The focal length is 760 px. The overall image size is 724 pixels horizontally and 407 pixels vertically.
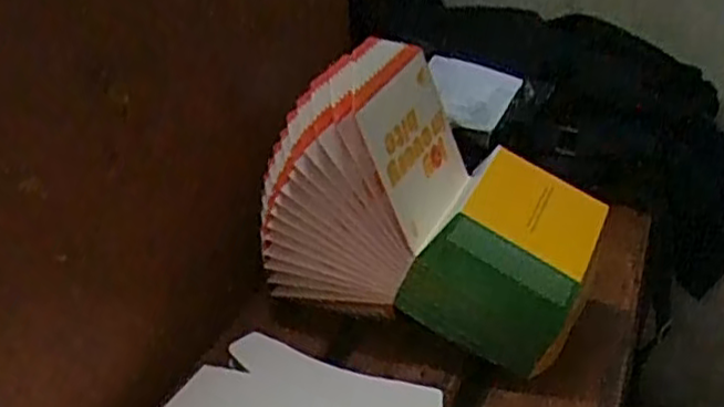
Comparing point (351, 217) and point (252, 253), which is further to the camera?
point (252, 253)

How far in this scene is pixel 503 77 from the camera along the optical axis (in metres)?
0.716

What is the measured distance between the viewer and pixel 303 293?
572 mm

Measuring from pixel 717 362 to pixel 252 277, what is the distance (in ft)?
2.417

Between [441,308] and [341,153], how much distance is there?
0.430ft

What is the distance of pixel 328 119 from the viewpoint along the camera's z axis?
18.99 inches

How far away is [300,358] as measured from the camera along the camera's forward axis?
1.739ft

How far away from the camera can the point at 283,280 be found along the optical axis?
572 mm

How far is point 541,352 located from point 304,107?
0.234 m

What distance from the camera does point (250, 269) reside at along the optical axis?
0.581 meters

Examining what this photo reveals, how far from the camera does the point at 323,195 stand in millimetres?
515

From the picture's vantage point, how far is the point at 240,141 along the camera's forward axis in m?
0.558

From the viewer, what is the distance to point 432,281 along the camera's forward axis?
511mm

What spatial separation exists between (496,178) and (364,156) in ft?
0.461

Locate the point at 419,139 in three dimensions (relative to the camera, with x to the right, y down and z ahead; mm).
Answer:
(39, -44, 522)

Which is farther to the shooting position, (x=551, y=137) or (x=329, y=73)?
(x=551, y=137)

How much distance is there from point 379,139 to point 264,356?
7.05 inches

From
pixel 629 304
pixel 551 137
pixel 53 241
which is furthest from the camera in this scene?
pixel 551 137

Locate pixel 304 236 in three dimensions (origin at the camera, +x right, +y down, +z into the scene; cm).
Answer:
(-4.1, 2.3, 54.3)

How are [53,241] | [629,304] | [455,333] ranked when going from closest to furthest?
[53,241], [455,333], [629,304]

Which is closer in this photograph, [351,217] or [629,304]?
[351,217]

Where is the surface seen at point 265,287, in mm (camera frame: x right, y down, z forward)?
(-74, 64, 581)

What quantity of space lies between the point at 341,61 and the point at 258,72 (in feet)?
0.244
